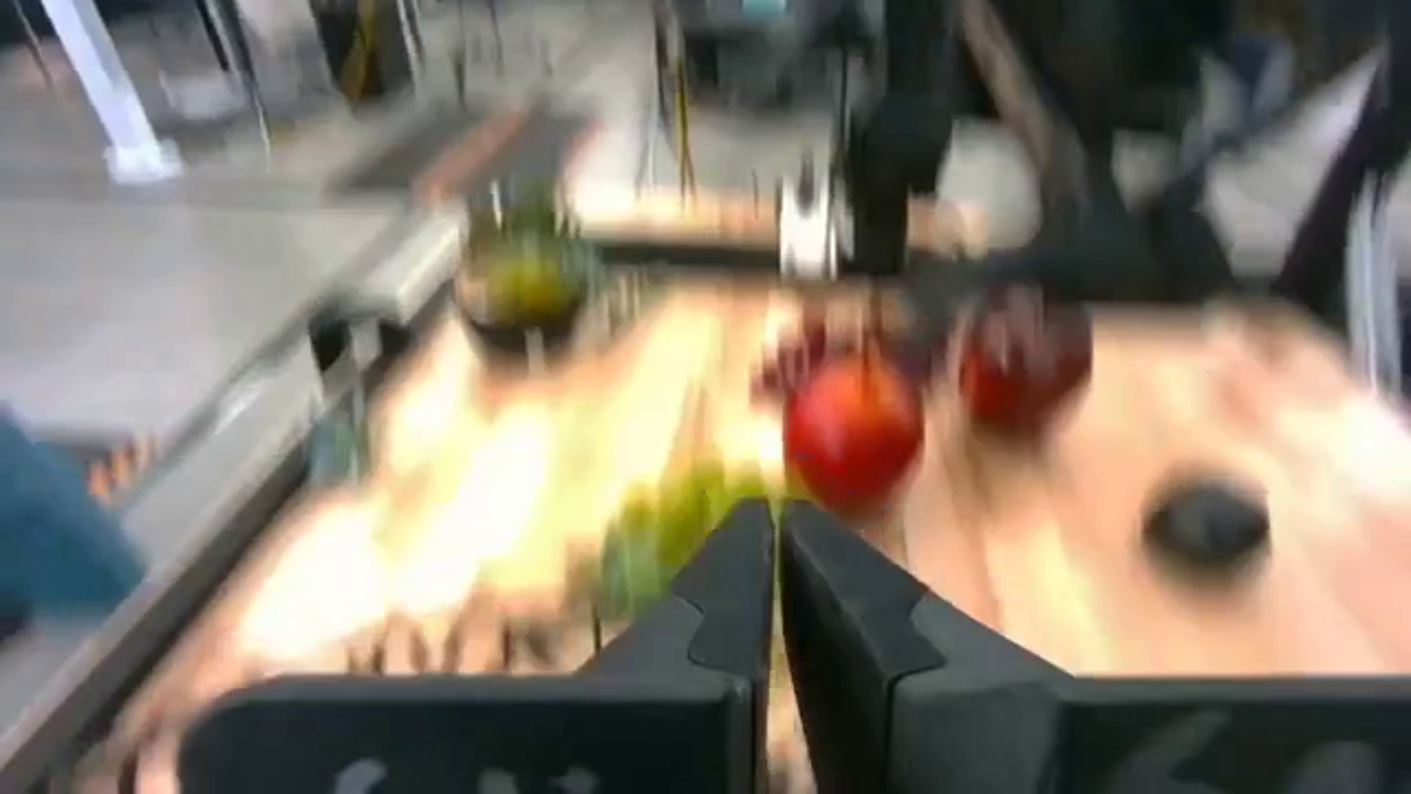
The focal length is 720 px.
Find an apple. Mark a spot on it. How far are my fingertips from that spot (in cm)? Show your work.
Where the fingertips would meet: at (777, 528), depth ≈ 11.0 cm
Apple: at (854, 417), depth ≈ 37.6 cm
Ahead = object depth - fingertip depth = 37.6 - 11.0 = 26.6 cm
Right of the fingertips ≈ 6.5 cm
Down from the fingertips ≈ -1.2 cm
Straight-line distance = sqrt(ahead^2 + right^2 + down^2) = sqrt(26.6^2 + 6.5^2 + (-1.2)^2) = 27.4 cm
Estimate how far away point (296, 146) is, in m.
3.313
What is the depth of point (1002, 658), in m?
0.061
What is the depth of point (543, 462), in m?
0.447
